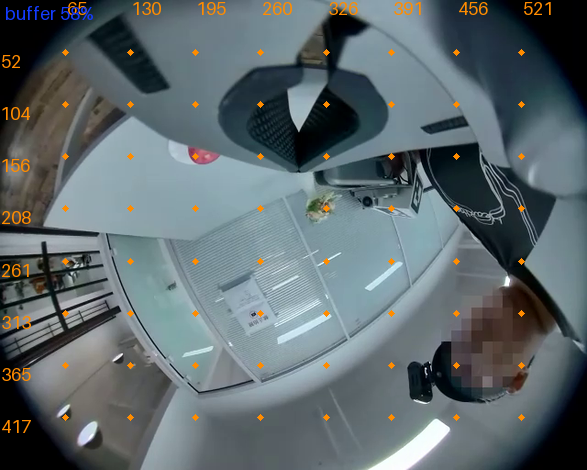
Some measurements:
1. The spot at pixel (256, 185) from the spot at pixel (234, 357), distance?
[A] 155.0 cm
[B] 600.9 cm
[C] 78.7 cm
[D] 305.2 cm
[A]
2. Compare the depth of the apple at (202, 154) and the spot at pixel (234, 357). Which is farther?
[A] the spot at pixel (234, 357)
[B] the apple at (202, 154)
[A]
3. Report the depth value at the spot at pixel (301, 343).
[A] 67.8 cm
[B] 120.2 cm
[B]
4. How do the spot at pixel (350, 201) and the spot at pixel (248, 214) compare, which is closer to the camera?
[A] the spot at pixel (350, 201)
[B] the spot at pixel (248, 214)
[B]
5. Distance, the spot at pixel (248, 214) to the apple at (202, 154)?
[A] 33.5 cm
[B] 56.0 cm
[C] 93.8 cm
[C]
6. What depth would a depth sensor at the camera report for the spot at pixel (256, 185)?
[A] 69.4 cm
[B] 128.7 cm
[A]
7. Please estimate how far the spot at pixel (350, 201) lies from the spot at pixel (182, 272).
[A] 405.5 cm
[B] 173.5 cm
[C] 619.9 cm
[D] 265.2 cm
[B]
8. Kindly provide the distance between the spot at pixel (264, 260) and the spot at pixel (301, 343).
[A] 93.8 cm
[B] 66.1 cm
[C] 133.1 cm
[A]
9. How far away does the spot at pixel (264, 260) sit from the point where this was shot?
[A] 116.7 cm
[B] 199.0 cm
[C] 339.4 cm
[A]
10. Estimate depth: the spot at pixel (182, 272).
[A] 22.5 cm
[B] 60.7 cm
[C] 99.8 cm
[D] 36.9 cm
[C]
